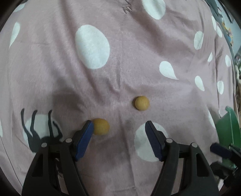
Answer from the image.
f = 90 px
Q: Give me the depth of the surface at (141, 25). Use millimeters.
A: About 139 millimeters from the camera.
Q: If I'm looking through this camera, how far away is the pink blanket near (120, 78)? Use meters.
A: Somewhere near 0.148 meters.
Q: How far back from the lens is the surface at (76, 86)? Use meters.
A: Close to 0.113 meters.
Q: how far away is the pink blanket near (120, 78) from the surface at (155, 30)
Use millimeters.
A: Close to 132 millimeters.
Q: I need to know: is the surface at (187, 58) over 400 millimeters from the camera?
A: no
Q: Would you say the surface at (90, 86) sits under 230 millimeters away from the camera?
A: yes
